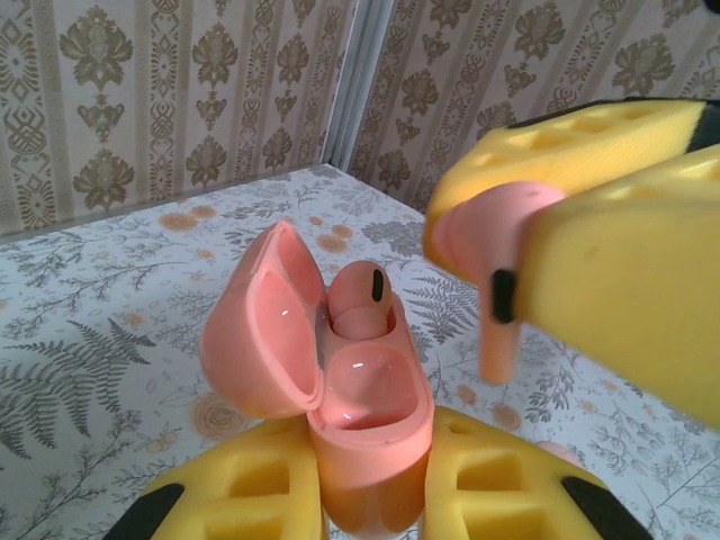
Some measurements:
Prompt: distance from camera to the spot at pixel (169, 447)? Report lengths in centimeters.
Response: 28.5 cm

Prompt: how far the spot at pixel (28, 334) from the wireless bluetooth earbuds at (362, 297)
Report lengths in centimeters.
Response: 34.2 cm

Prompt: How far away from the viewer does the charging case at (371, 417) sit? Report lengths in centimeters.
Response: 7.6 cm

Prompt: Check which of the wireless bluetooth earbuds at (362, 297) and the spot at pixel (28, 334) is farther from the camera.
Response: the spot at pixel (28, 334)

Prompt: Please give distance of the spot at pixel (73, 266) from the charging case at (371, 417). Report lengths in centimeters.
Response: 41.7 cm

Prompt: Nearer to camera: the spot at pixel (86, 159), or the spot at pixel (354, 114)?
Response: the spot at pixel (86, 159)

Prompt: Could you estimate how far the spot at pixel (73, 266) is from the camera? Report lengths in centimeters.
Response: 39.6 cm

